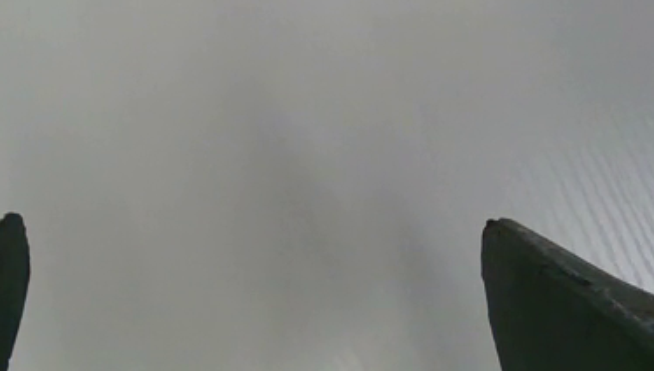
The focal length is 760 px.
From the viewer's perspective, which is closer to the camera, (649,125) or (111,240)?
(649,125)

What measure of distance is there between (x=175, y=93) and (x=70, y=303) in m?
0.087

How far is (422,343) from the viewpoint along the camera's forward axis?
25.4cm

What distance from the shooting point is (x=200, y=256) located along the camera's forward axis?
0.270m

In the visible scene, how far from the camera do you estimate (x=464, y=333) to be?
251 mm

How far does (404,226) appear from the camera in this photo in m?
0.258

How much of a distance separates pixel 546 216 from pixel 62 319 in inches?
6.92

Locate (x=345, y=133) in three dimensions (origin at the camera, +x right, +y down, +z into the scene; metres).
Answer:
(0.006, -0.018, 0.264)

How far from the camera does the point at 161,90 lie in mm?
279

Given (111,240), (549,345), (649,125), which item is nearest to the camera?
(549,345)

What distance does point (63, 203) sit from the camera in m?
0.282

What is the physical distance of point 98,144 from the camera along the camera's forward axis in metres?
0.282

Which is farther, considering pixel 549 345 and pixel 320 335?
pixel 320 335

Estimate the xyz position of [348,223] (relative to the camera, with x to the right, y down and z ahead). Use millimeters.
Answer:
(7, 12, 262)

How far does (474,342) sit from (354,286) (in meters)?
0.043

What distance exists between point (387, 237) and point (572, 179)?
0.063 m

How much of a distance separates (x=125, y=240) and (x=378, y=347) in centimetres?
9.9

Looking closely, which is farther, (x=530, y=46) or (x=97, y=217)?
(x=97, y=217)

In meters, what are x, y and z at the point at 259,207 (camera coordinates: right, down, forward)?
(-0.024, 0.007, 0.268)

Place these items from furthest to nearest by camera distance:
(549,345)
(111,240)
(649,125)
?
(111,240) → (649,125) → (549,345)

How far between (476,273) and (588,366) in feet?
0.484

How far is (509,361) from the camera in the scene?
0.454ft

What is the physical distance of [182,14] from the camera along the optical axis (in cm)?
28.0
